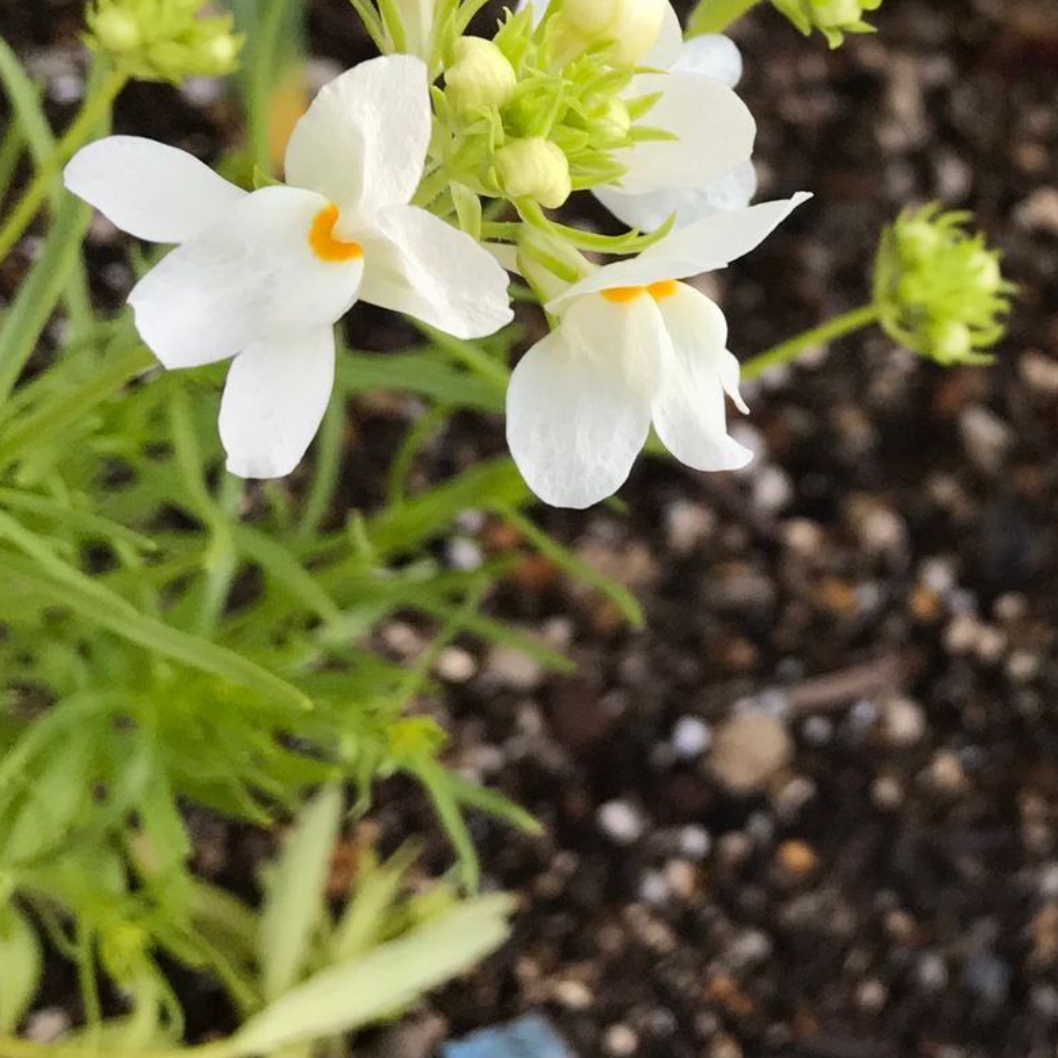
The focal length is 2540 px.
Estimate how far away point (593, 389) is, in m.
0.12
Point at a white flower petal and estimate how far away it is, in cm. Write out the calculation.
Location: (691, 249)
Edge pixels: (550, 301), (808, 197)
Apparent span = √((808 − 550)² + (301 − 197)²) = 278 px
Physical span ≈ 1.2 cm
Depth = focal length × physical span ÷ apparent span = 2540 × 1.2 ÷ 278 = 11.0 cm
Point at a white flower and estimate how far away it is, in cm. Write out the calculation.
Location: (293, 254)
Edge pixels: (139, 332), (419, 176)
Apparent span = √((419 − 139)² + (332 − 176)²) = 321 px
Physical span ≈ 1.4 cm
Depth = focal length × physical span ÷ apparent span = 2540 × 1.4 ÷ 321 = 11.1 cm
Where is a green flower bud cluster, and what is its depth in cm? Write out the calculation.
Location: (544, 97)
Edge pixels: (423, 199), (635, 6)
Apparent span = √((635 − 423)² + (199 − 6)²) = 287 px
Physical span ≈ 1.3 cm
Depth = focal length × physical span ÷ apparent span = 2540 × 1.3 ÷ 287 = 11.5 cm
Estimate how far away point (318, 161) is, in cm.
11.0
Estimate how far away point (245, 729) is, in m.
0.15
